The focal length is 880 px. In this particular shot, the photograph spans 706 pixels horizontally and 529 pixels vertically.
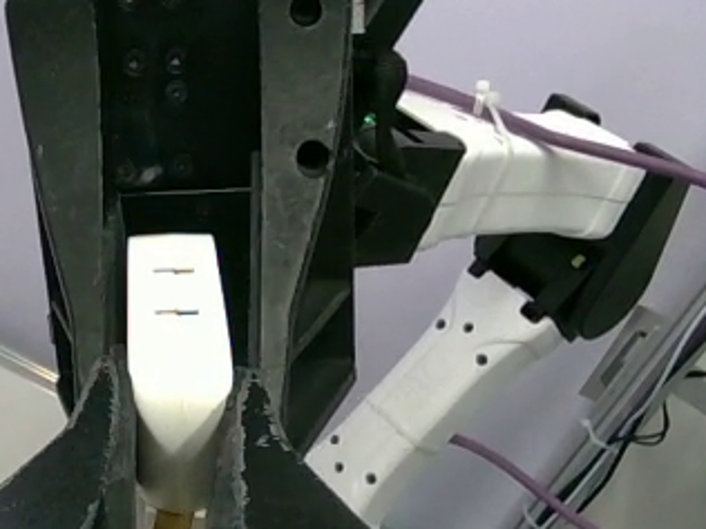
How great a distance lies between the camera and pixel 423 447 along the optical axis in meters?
0.557

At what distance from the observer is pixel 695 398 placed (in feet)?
2.779

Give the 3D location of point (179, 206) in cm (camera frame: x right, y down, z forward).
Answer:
(-4.2, -1.4, 20.6)

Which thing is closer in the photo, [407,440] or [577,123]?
[577,123]

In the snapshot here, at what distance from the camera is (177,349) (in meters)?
0.135

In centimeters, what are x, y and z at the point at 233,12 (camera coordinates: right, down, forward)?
(-2.8, -5.8, 19.9)

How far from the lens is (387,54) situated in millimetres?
322

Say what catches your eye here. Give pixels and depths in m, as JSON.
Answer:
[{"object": "white plastic plug", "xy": [184, 324], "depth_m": 0.141}]

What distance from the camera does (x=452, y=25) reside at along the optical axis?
771 mm

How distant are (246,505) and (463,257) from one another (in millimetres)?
748

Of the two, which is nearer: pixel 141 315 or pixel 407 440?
pixel 141 315

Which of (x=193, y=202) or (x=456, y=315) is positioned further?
(x=456, y=315)

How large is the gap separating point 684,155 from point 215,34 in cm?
68.4

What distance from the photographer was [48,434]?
74.2cm

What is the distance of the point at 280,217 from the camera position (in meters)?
0.184

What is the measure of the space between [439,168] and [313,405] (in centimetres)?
17.4

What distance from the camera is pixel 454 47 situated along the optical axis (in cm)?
77.6

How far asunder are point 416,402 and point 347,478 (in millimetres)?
65
